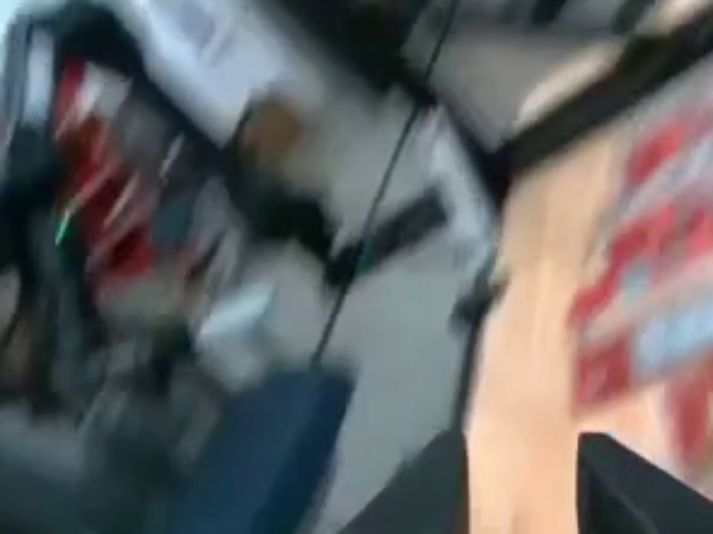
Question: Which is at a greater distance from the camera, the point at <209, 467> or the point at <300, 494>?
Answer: point at <209, 467>

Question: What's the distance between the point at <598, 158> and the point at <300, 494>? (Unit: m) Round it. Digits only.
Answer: 0.9

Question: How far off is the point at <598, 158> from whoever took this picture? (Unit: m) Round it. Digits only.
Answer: 0.7

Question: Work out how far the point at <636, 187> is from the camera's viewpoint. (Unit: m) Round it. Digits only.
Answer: 0.6

